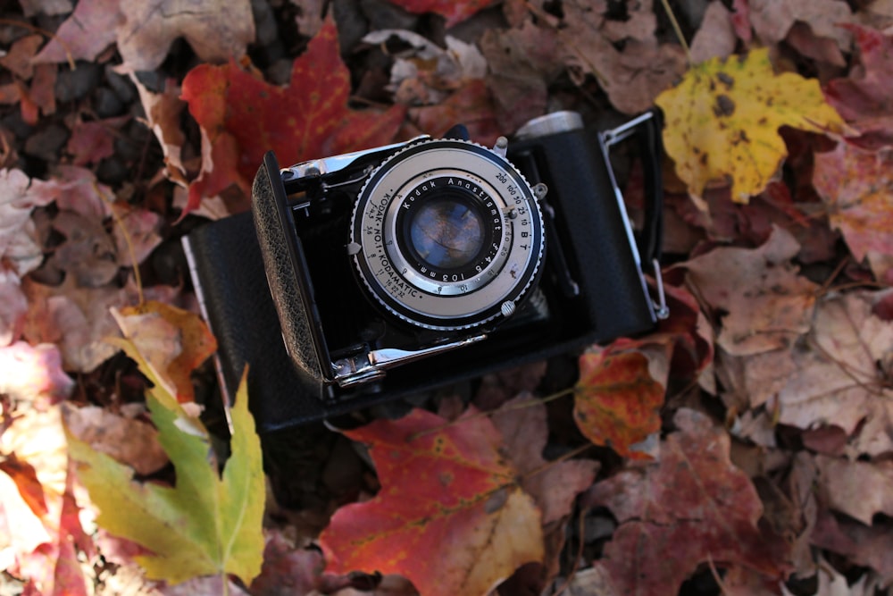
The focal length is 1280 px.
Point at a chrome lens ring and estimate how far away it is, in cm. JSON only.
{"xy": [447, 235], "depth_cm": 37.4}
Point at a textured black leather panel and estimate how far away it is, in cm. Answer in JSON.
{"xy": [286, 270], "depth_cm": 36.8}
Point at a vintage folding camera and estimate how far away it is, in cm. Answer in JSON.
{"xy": [427, 265], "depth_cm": 37.2}
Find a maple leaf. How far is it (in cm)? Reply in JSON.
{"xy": [279, 116], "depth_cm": 45.1}
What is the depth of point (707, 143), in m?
0.47
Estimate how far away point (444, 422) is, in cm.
45.8
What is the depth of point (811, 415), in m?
0.47
